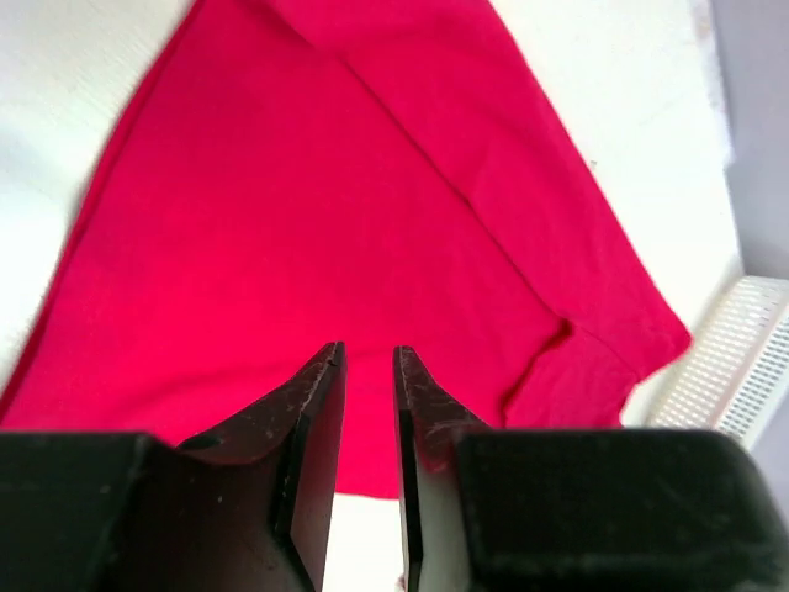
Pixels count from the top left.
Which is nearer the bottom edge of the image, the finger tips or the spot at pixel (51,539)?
The spot at pixel (51,539)
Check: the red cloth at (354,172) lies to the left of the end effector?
Yep
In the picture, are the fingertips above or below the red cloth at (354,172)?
Below
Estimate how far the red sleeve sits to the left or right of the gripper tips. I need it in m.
0.039 m to the right
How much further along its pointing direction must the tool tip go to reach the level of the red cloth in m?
About 0.170 m
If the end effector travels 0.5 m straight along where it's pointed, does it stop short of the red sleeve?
Nope
